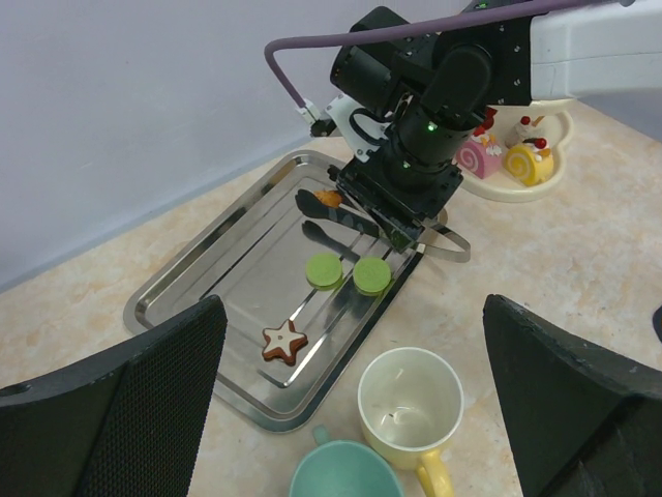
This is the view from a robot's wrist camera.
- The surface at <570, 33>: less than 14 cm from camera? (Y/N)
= N
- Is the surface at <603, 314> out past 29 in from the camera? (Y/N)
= N
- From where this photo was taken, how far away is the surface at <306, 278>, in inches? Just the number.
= 21.1
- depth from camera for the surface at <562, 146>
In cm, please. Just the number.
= 62.9
